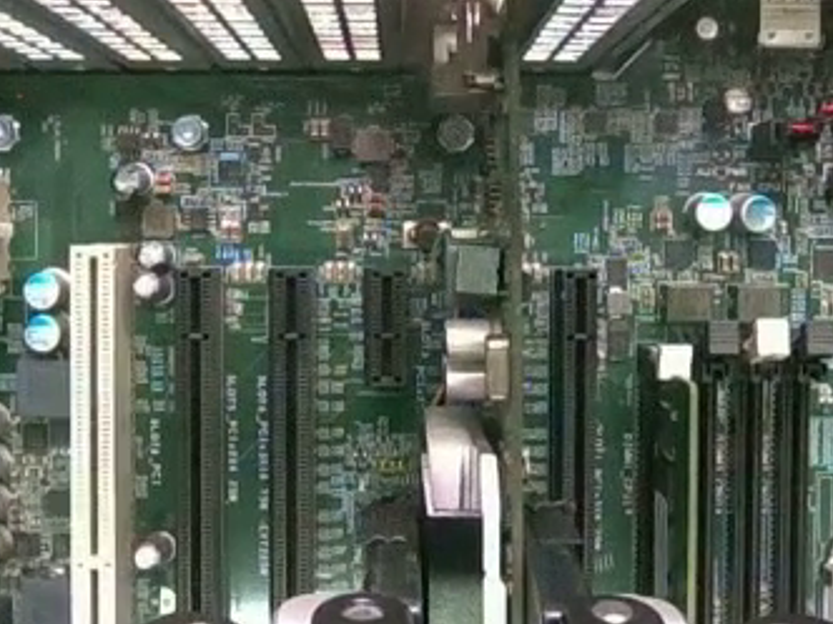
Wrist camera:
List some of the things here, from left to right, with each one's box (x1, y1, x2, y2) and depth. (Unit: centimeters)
- blue silver capacitor: [23, 313, 65, 356], 21.0 cm
- blue silver capacitor: [23, 268, 70, 313], 20.9 cm
- black expansion slot: [176, 266, 228, 616], 21.1 cm
- black expansion slot: [266, 268, 316, 606], 20.8 cm
- black expansion slot: [361, 268, 409, 388], 20.8 cm
- black expansion slot: [547, 268, 597, 566], 21.2 cm
- blue silver capacitor: [730, 193, 778, 236], 21.3 cm

